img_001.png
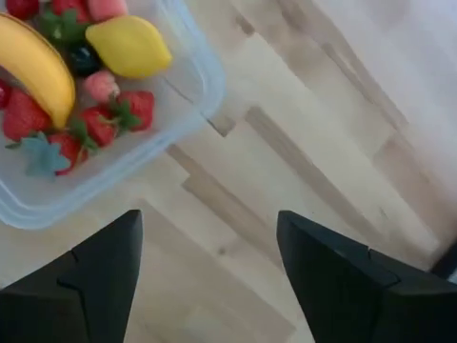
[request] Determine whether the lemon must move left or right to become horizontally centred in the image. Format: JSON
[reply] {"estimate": "right"}
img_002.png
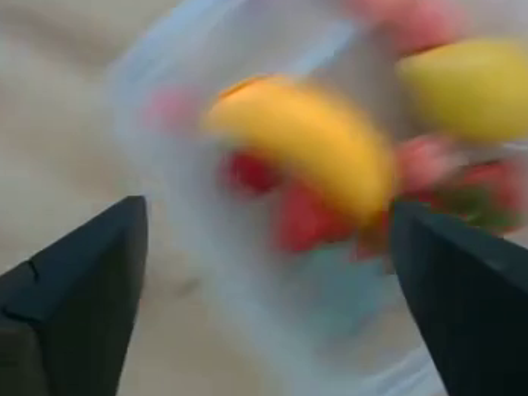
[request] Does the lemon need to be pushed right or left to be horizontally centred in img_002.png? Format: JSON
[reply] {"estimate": "left"}
